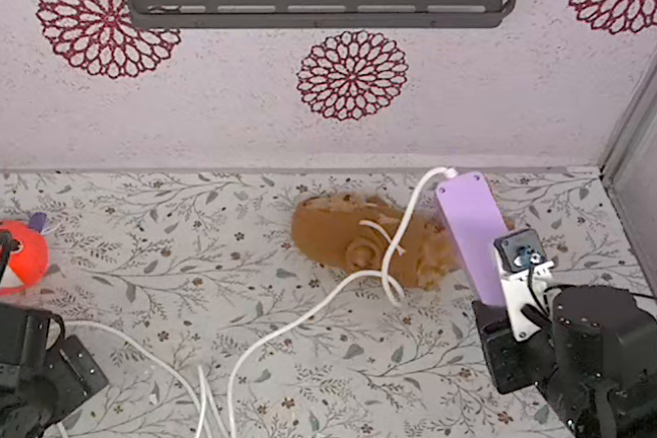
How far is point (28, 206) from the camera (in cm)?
120.7
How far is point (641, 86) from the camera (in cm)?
114.3
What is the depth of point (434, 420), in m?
0.963
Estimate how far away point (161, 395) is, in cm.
98.1
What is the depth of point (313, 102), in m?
1.190
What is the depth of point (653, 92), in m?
1.131
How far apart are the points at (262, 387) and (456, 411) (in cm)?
25.3
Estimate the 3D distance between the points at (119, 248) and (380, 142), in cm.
46.9
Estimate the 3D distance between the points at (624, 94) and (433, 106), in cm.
29.6
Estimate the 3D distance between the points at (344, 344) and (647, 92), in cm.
61.6
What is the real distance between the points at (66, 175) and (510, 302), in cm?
81.7
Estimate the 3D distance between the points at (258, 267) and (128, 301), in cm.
20.2
